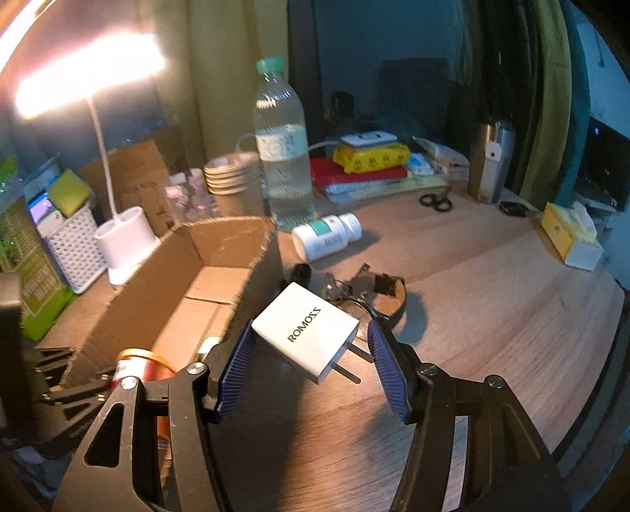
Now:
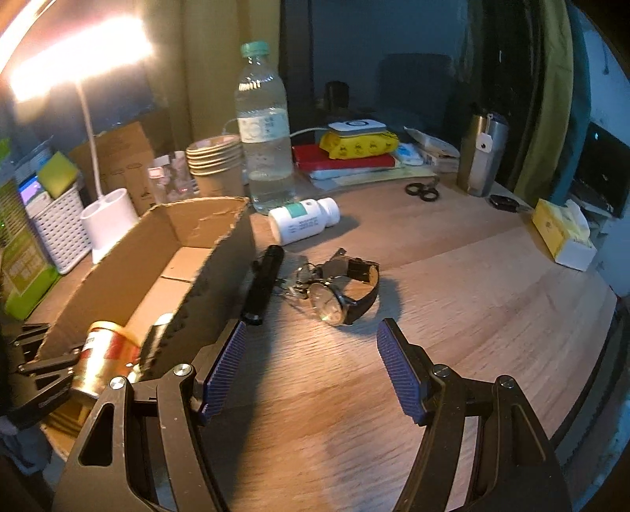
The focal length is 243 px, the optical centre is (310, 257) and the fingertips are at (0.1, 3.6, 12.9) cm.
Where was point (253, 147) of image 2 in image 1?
[273, 165]
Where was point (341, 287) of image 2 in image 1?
[370, 303]
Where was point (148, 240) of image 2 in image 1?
[171, 261]
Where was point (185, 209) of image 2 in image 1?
[209, 229]
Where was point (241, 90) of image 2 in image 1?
[259, 108]
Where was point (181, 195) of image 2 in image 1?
[200, 213]
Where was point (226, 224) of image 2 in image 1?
[255, 244]
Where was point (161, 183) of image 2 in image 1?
[180, 203]
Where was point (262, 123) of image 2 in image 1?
[282, 141]
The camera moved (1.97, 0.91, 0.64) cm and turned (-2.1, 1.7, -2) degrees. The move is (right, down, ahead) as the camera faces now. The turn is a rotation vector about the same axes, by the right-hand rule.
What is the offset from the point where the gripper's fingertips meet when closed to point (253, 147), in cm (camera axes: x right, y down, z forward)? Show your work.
In image 1: (273, 165)
Lens distortion: too large to triangulate
Depth ≈ 26.5 cm
Right of the camera ≈ -6.9 cm
Down from the camera ≈ -13.3 cm
From the fingertips = (right, down, depth) − fingertips = (-6.9, -13.3, 26.5) − (0.1, 3.6, 12.9) = (-7.0, -16.9, 13.6) cm
If I closed now, would that point be between the fingertips? no
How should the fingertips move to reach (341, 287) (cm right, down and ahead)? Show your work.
In image 1: (370, 303)
Lens distortion: small
With the camera's turn undone = (370, 303) rotated by (2.1, -1.7, 2) degrees = (361, 295)
Disparity in x = 361 − 341 = 20 px
Pixels from centre = 361 − 310 = 51 px
Depth = (focal length × move right − pixels from centre × move ahead) ÷ disparity = (243 × 1.97 − 51 × 0.64) ÷ 20 = (478.71 − 32.64) ÷ 20 = 446.07 ÷ 20 = 22.3 cm
Right of the camera = (x − centre x) × depth ÷ focal length = (341 − 310) × 22.3 ÷ 243 = 2.8 cm
Down from the camera = (y − centre y) × depth ÷ focal length = (287 − 257) × 22.3 ÷ 243 = 2.8 cm
From the fingertips = (right, down, depth) − fingertips = (2.8, 2.8, 22.3) − (0.1, 3.6, 12.9) = (2.7, -0.8, 9.4) cm
If I closed now, would that point be between the fingertips? no
